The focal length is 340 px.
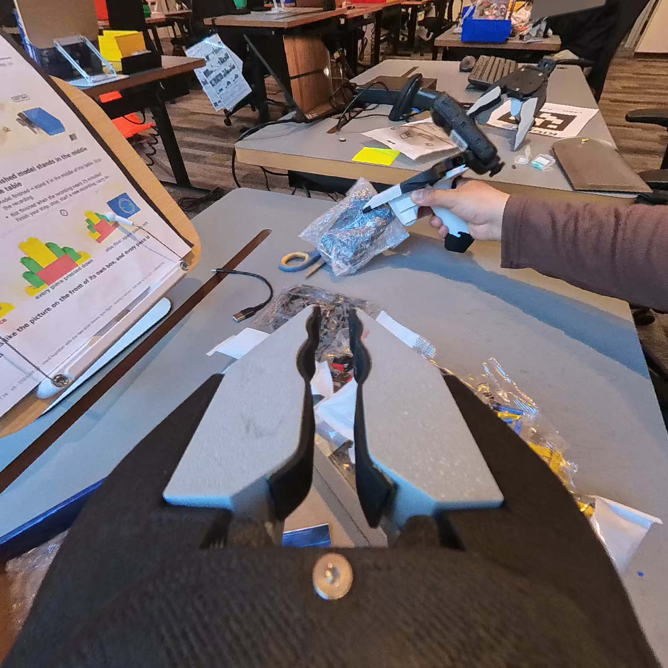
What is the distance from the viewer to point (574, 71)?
1227 mm

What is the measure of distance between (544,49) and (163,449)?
2947 mm

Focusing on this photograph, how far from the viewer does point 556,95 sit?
0.992m

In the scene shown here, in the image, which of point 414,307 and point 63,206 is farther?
point 414,307

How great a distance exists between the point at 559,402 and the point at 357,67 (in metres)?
5.225

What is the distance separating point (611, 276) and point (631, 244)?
3.7cm

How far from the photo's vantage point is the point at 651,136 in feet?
9.886

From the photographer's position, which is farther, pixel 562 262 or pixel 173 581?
pixel 562 262

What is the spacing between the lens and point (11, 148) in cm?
32.0

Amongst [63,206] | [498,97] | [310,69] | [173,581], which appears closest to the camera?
[173,581]

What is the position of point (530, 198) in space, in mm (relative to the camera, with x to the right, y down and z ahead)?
(244, -166, 417)

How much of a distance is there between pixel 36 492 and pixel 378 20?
5694 mm

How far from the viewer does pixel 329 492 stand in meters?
0.299

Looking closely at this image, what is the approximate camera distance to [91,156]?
1.241 ft

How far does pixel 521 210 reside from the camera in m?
0.418

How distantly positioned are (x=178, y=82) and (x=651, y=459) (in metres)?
2.367

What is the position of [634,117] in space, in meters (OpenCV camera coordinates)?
(0.929, -0.664, 1.048)

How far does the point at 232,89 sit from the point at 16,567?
3498mm

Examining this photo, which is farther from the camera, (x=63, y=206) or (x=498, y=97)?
(x=498, y=97)

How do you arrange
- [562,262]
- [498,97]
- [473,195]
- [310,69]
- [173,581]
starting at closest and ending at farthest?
[173,581]
[562,262]
[473,195]
[498,97]
[310,69]

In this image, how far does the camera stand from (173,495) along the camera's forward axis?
0.209 ft

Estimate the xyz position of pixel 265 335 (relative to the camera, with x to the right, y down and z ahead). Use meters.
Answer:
(-0.075, 0.003, 0.372)

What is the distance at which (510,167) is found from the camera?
62.5 centimetres
